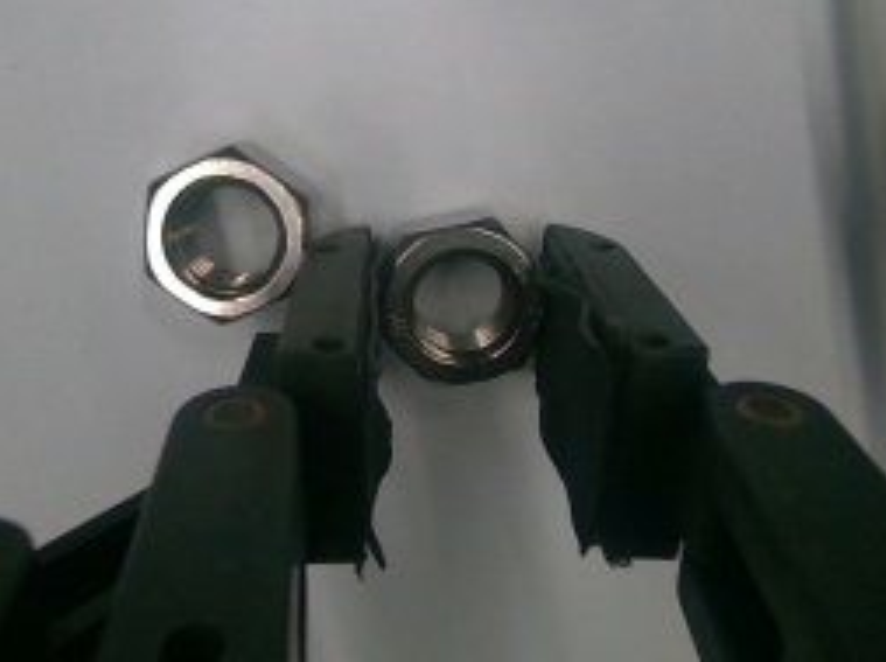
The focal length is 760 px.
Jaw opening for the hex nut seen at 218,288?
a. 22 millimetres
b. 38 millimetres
a.
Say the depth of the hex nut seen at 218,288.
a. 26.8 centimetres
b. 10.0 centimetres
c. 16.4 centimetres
b.
